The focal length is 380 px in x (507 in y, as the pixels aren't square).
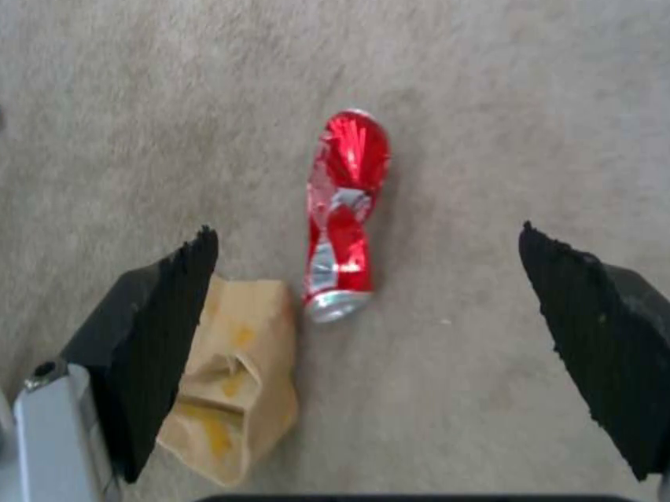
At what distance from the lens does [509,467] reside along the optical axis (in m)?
0.266

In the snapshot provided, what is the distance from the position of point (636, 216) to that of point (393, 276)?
17.8cm

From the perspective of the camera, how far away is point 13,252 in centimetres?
48.1

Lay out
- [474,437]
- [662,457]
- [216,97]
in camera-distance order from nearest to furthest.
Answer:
[662,457]
[474,437]
[216,97]

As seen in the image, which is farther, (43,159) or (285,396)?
(43,159)

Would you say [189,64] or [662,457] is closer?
[662,457]

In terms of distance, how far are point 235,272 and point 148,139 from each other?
0.592ft

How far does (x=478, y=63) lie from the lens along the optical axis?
33.2 centimetres

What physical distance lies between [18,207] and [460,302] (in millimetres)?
543

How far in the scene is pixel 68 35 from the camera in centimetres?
53.1

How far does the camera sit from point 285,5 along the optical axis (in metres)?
0.415

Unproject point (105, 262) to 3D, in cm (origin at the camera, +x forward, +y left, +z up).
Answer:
(43.9, 26.1, -1.0)

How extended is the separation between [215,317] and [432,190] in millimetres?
202

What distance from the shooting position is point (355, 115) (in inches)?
11.96

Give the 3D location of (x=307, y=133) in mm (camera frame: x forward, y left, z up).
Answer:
(373, 26, 86)

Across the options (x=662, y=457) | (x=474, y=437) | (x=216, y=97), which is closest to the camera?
(x=662, y=457)

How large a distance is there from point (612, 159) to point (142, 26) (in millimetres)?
520

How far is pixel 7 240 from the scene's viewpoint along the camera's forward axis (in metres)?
0.486

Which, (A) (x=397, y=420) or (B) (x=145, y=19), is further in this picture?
(B) (x=145, y=19)

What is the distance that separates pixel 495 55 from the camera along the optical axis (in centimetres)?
32.9

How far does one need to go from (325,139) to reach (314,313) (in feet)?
0.338

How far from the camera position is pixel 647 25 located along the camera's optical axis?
293 mm

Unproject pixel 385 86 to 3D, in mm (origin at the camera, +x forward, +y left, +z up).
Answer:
(357, -48, 115)
